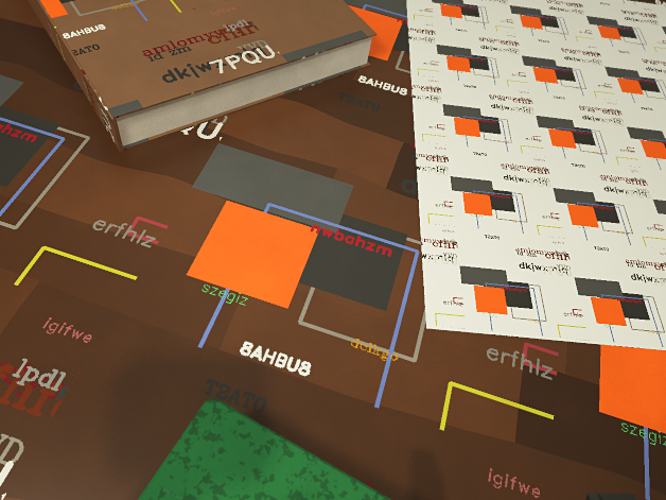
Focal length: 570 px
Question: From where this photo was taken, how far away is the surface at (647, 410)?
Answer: Around 24.9 cm

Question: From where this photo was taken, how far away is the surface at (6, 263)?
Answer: Around 25.0 cm

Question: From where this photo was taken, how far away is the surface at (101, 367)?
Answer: Around 23.0 cm

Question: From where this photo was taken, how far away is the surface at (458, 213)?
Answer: Around 29.8 cm

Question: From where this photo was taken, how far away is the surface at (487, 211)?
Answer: Around 30.1 cm

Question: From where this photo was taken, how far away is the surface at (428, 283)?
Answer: Around 27.1 cm

